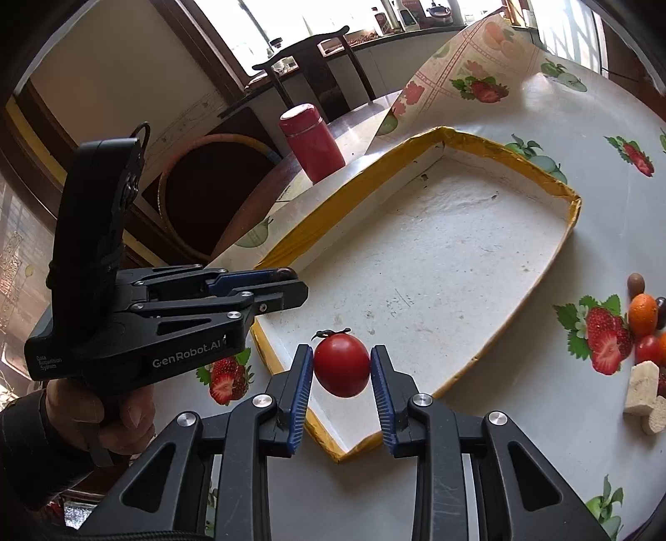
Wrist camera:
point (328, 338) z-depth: 129 millimeters
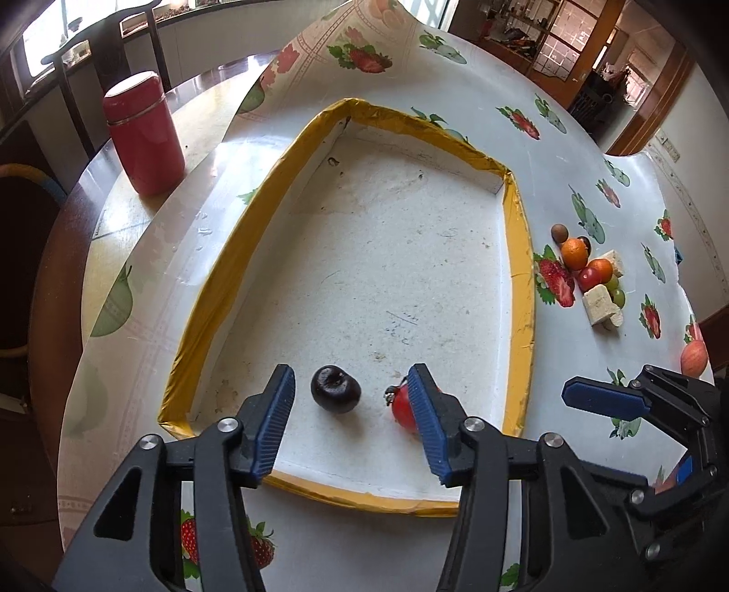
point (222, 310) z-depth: 145 millimeters
